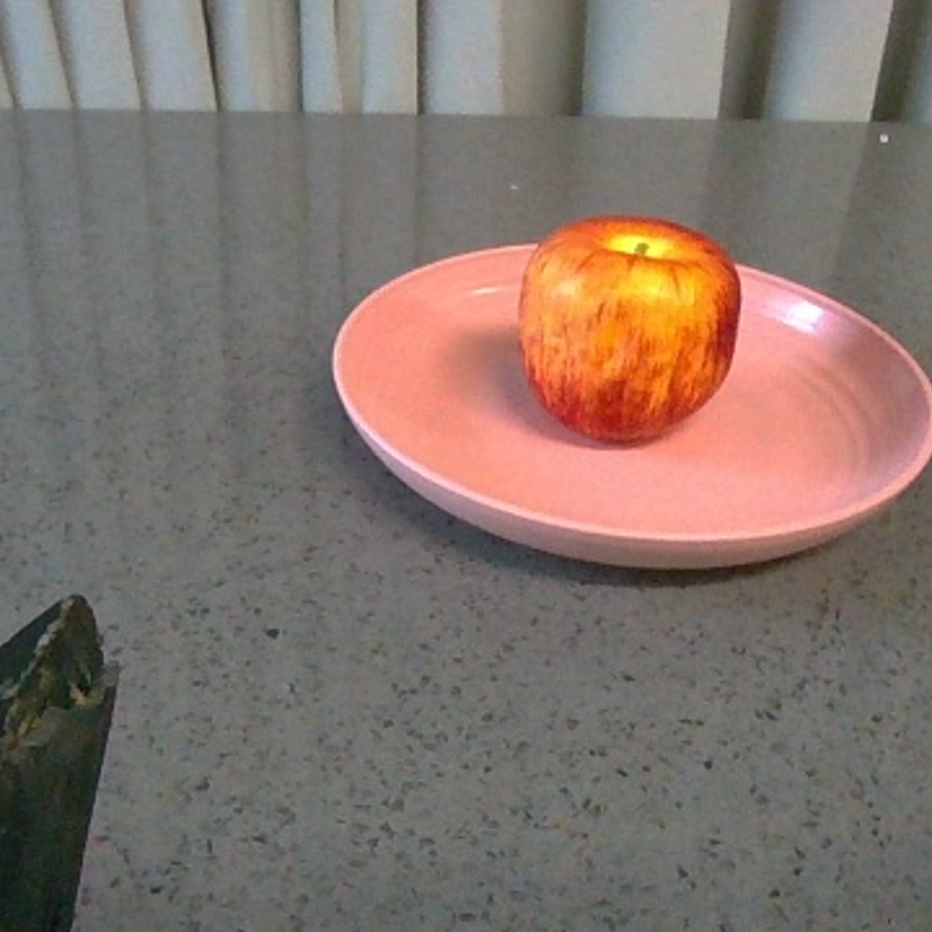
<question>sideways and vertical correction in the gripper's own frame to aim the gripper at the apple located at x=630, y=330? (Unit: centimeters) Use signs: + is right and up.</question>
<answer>(5.2, -6.6)</answer>
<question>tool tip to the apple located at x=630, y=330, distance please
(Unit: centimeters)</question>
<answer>21.0</answer>
